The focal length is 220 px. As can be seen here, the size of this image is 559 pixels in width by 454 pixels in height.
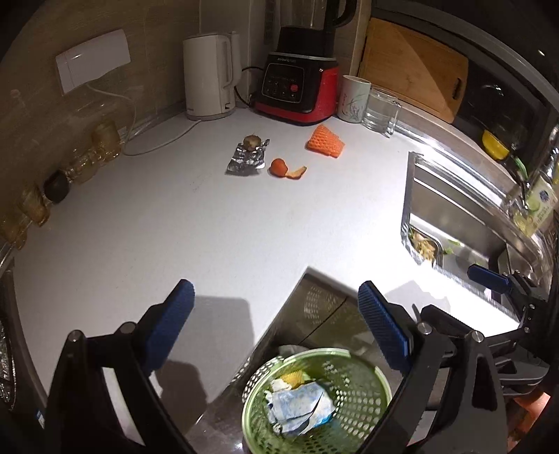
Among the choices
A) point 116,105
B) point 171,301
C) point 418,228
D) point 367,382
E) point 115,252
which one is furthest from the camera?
point 418,228

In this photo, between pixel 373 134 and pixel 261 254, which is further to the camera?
pixel 373 134

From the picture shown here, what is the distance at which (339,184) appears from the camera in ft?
1.201

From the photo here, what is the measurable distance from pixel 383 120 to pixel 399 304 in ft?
1.750

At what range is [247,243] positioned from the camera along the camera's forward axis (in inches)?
10.91

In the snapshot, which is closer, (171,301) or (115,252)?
(171,301)

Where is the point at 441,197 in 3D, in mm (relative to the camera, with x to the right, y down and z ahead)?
(508, -93, 513)

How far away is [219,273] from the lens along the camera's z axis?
0.813ft

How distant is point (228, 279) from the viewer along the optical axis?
0.801ft

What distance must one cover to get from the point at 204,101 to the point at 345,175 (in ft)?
1.350

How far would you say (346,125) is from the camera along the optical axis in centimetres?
54.8

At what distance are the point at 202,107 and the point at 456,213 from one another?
81.8 centimetres

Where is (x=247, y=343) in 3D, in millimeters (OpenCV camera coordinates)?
(-28, 119, 198)

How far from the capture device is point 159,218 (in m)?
0.296

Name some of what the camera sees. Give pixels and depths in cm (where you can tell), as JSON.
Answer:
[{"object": "foil wrapper", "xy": [246, 161], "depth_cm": 38.1}, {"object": "brown fruit core", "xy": [252, 142], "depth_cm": 39.4}, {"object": "orange foam net", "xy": [325, 141]}, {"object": "crumpled blue-white wrapper", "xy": [297, 409], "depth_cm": 39.1}, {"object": "green perforated basket", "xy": [363, 391], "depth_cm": 34.6}, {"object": "orange peel", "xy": [285, 168], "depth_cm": 35.7}]

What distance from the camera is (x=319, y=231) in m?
0.297

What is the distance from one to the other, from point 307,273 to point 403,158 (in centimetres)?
42.1

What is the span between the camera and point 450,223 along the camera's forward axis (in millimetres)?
533
